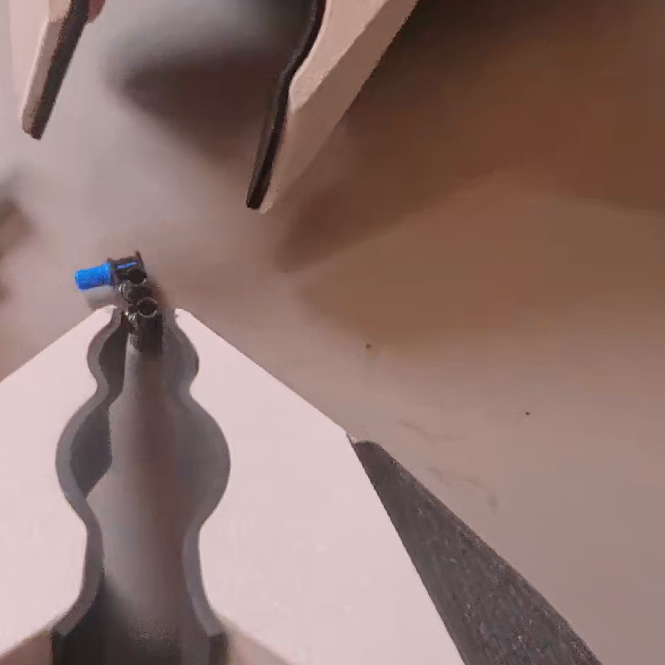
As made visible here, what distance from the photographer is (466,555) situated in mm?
84

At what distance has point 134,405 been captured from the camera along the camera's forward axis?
0.148 meters

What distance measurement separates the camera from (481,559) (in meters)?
0.084

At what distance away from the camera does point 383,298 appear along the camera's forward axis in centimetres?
17.8

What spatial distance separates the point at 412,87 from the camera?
204mm

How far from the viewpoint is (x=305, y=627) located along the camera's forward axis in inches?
2.76

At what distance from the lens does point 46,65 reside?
12.6 cm

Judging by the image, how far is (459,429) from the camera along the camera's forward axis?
0.560ft

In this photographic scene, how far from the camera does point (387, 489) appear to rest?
9.2cm
